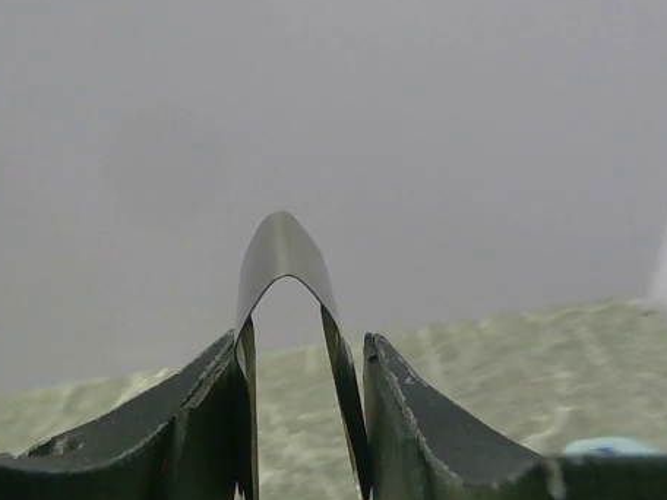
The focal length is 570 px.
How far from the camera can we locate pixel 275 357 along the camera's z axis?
684 millimetres

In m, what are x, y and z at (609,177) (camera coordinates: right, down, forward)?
(0.360, -0.094, 0.752)

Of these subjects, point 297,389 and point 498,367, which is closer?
point 297,389

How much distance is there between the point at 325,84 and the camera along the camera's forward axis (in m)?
0.60

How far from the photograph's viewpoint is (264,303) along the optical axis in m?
0.68

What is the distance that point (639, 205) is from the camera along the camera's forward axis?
787mm

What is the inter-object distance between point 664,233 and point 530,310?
0.23 metres

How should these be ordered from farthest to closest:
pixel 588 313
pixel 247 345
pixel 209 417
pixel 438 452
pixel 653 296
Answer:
1. pixel 653 296
2. pixel 588 313
3. pixel 247 345
4. pixel 209 417
5. pixel 438 452

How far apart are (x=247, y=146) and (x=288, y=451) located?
0.31 m

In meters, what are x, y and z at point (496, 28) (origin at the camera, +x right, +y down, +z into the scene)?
(0.176, -0.239, 0.627)

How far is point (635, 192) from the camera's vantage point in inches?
30.52

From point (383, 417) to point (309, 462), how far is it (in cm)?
46.4

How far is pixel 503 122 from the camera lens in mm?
676

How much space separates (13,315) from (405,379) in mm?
602

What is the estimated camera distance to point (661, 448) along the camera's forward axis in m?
0.56

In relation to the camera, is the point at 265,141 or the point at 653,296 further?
the point at 653,296

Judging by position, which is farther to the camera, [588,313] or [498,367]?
[588,313]

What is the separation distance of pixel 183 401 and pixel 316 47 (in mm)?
540

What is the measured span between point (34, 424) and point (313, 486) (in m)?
0.29

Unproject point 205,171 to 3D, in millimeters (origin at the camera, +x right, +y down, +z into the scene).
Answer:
(-133, -81, 599)

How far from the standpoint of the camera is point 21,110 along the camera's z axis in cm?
52.9

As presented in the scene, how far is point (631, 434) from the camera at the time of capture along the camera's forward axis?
0.57 m

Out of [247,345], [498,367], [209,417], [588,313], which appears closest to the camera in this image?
[209,417]
